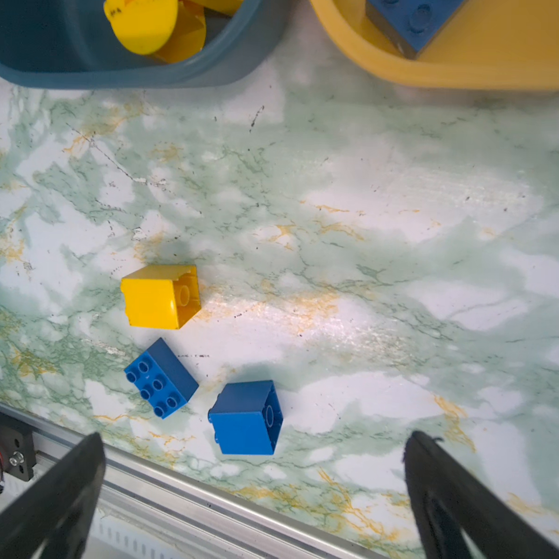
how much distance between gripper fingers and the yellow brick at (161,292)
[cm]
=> 12.2 centimeters
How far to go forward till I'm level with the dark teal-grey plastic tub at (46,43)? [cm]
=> 15.3 centimeters
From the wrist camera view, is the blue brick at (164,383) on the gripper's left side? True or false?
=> true
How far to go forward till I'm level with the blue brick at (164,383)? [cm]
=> 11.2 centimeters
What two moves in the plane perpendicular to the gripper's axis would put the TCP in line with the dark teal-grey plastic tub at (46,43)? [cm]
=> left 11.4 centimeters, then up 11.7 centimeters
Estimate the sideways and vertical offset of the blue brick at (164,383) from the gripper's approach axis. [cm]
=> left 6.2 centimeters, then down 8.6 centimeters
